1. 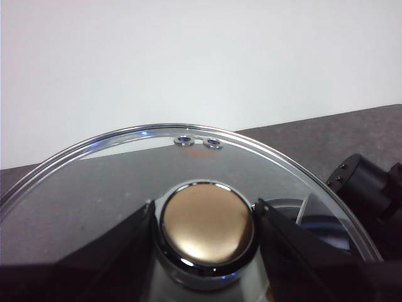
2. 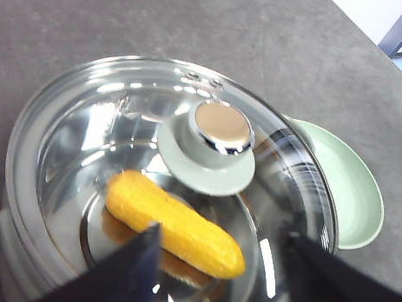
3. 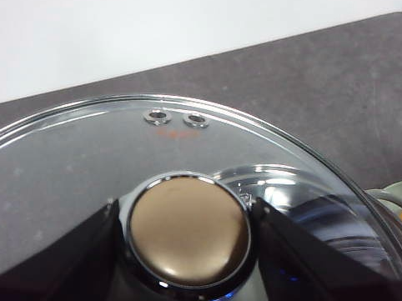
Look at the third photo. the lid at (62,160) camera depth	183 mm
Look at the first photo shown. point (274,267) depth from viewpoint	105 mm
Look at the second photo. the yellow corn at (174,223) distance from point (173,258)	28 mm
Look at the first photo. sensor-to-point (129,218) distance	110 mm
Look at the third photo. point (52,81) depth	755 mm
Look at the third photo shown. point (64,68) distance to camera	746 mm
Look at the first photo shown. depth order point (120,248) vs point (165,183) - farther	Point (165,183)
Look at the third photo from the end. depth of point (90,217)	174 mm
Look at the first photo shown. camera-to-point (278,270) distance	101 mm
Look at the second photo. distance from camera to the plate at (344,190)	539 mm
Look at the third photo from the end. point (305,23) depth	751 mm
